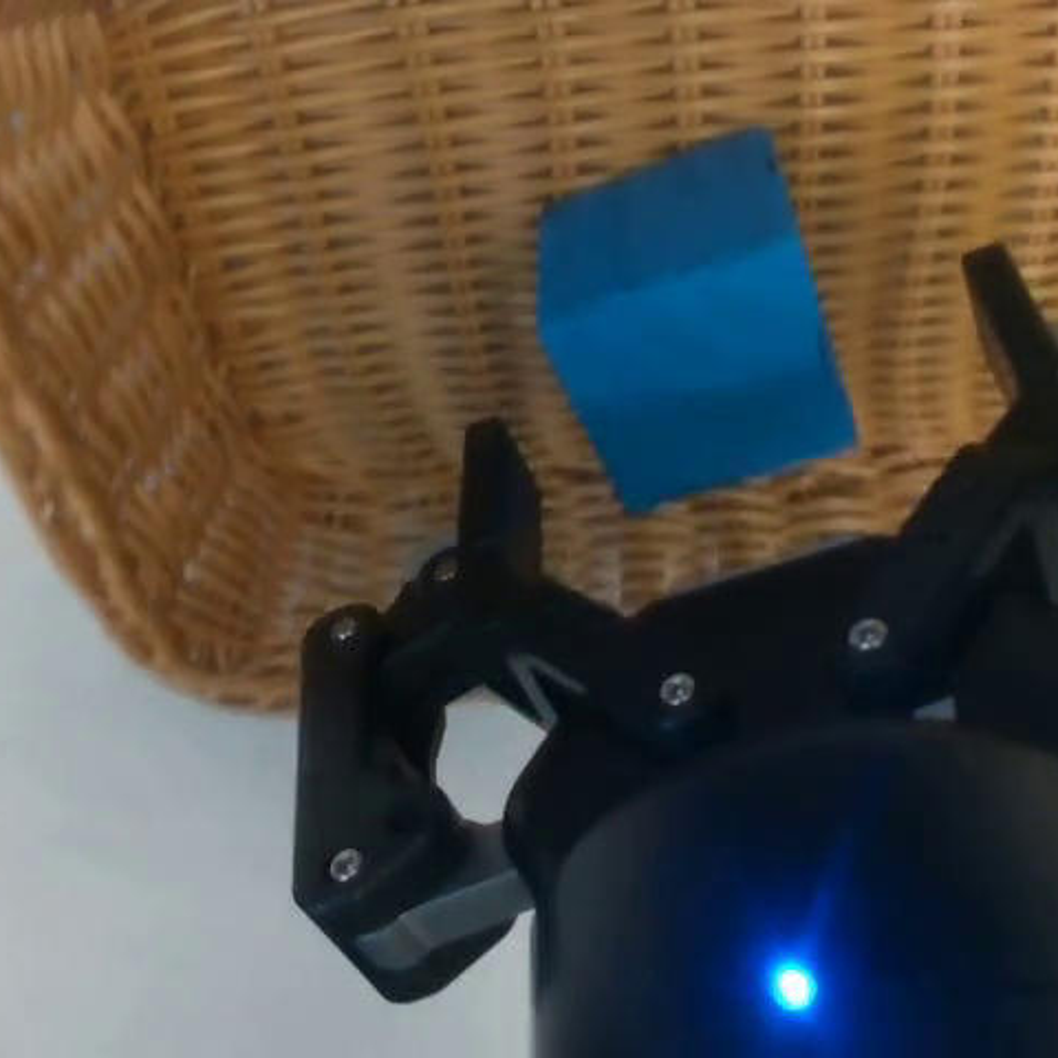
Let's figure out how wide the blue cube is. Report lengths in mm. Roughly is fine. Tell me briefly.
roughly 49 mm
